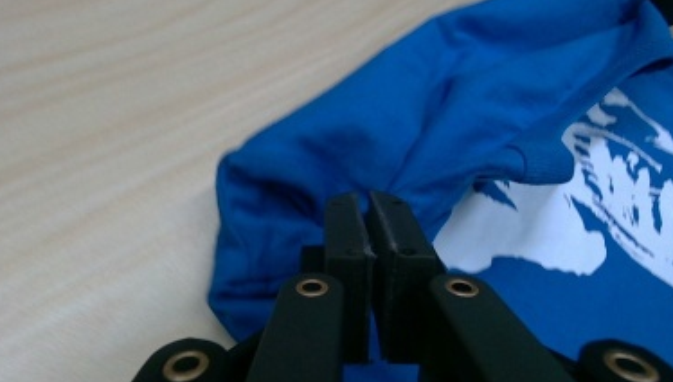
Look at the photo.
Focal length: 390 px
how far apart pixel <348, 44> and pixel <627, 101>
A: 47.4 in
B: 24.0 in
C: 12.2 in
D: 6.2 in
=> D
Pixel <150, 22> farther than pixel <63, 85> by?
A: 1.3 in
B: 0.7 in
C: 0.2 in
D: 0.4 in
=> A
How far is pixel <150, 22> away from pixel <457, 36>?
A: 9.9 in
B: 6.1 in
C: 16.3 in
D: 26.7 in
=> B
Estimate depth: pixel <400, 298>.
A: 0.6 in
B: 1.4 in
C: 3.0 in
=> C
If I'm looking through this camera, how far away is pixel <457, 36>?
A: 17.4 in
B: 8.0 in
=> B
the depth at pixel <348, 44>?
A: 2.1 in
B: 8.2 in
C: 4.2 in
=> B
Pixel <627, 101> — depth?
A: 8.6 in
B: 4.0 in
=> A
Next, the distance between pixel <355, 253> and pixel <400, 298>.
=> 0.5 in
